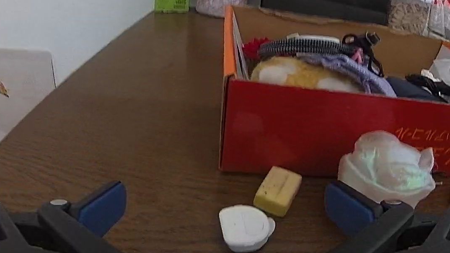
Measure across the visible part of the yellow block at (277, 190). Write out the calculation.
True span ≈ 2.2 cm
Endpoints: (261, 183), (293, 198)
Span in pixels = √((293 − 261)² + (198 − 183)²) = 35 px
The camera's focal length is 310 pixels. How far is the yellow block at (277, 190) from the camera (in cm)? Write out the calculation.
Distance from the camera = focal length × true span / span in pixels = 310 × 2.2 / 35 = 19.5 cm
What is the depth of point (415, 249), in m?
0.06
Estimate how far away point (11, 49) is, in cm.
80.2
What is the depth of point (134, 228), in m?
0.17
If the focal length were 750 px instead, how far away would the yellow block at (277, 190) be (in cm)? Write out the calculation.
Distance from the camera = focal length × true span / span in pixels = 750 × 2.2 / 35 = 47.1 cm
